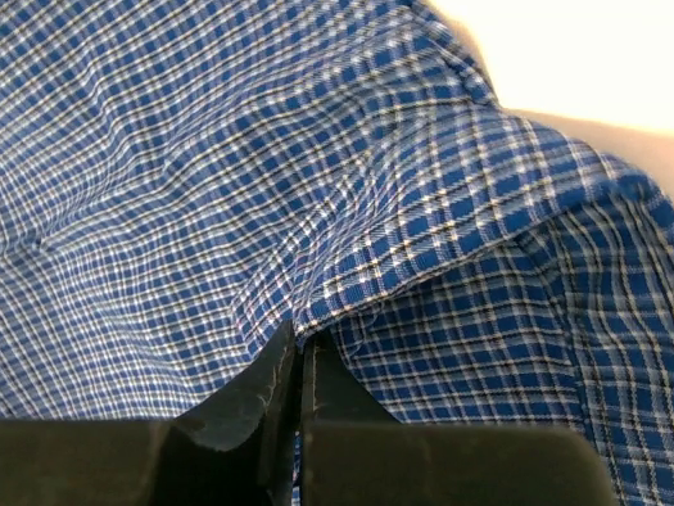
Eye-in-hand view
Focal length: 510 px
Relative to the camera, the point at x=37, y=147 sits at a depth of 0.188 m.
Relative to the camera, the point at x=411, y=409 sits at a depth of 0.145 m.
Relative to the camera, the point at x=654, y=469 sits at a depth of 0.115 m.
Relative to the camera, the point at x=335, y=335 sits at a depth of 0.133 m.
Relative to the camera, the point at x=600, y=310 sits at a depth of 0.119 m.
